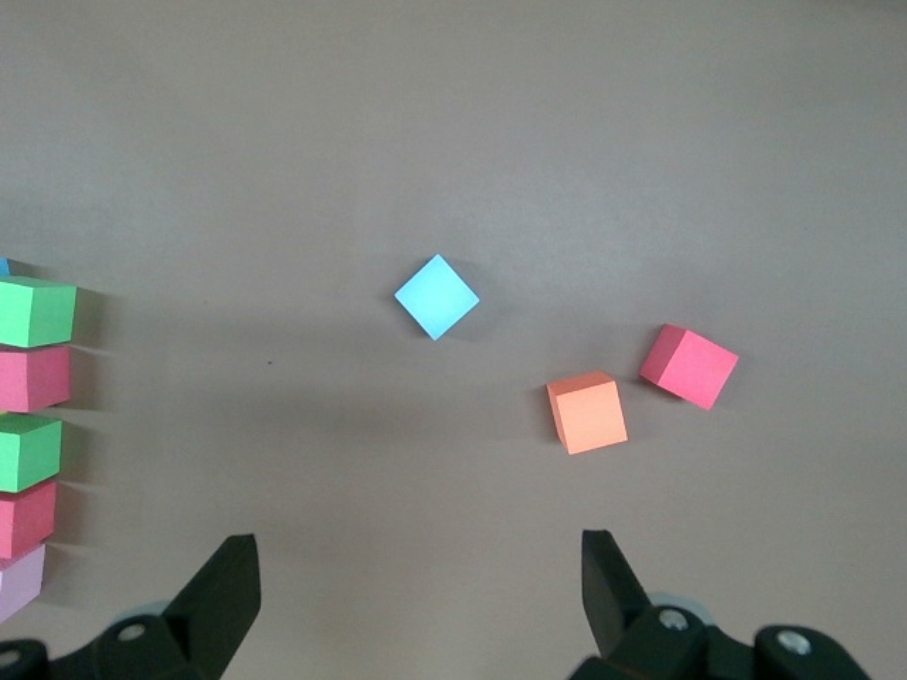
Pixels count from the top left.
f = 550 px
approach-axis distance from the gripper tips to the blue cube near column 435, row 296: 14.7 inches
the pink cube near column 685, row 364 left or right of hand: right
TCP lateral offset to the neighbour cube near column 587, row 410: right by 5.6 inches
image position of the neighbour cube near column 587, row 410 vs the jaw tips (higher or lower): higher
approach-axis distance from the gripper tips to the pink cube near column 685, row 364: 14.8 inches
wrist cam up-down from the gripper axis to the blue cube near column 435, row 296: up by 2.4 inches
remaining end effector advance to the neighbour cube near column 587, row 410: 14.7 inches
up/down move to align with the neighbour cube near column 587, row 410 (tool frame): down by 2.0 inches
